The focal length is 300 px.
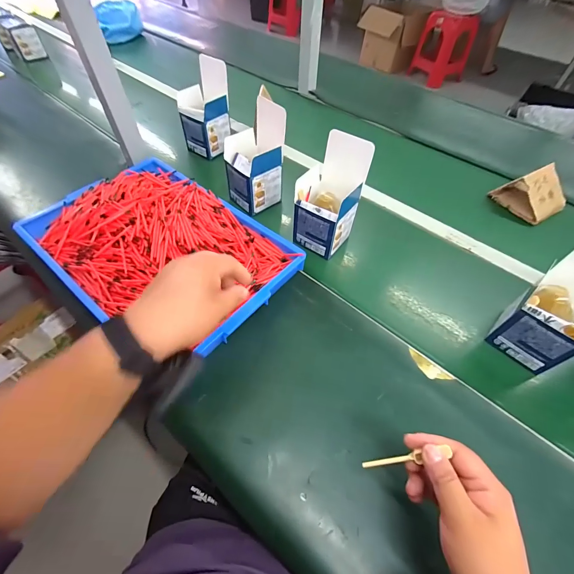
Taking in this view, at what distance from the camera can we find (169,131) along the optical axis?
1326 mm

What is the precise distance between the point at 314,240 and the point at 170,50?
1430 mm

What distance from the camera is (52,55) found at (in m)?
1.13

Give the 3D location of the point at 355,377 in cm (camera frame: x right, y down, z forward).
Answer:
(9.9, 13.0, 43.0)

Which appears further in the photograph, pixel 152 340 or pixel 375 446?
pixel 375 446

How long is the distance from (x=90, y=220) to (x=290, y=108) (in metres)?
0.78

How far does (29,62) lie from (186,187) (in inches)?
43.26

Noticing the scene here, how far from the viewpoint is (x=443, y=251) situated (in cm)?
105.8

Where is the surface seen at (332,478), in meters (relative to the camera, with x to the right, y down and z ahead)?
(0.053, 0.222, 0.346)

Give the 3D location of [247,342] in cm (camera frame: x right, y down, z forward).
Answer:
(-6.0, 8.5, 45.8)

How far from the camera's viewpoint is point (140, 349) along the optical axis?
25.2 centimetres

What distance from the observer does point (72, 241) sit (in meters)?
0.49

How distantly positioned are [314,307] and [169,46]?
60.72 inches

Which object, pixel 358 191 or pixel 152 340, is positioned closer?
pixel 152 340

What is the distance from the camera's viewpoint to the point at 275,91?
98.1 centimetres

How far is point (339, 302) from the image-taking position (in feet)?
1.61

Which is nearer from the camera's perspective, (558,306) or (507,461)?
(507,461)

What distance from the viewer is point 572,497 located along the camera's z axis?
329 millimetres

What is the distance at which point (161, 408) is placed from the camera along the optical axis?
29.7 cm

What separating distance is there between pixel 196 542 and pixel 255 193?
1.788 feet

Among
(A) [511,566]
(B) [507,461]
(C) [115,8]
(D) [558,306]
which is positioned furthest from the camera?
(C) [115,8]

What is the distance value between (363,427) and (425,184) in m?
0.68

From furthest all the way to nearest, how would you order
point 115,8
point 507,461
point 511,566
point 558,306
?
point 115,8 > point 558,306 > point 507,461 > point 511,566
